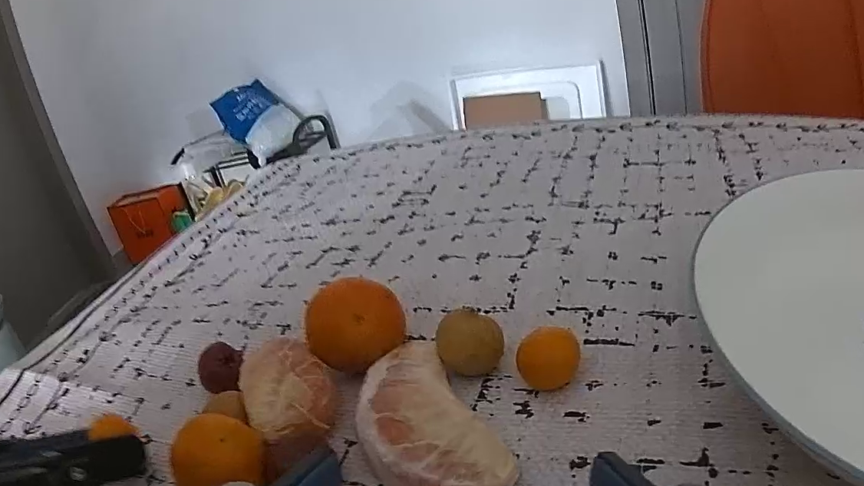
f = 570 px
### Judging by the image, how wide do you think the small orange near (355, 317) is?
0.043 m.

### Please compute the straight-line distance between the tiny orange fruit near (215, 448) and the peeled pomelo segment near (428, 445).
0.075 m.

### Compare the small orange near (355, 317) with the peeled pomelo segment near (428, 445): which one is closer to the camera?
The peeled pomelo segment.

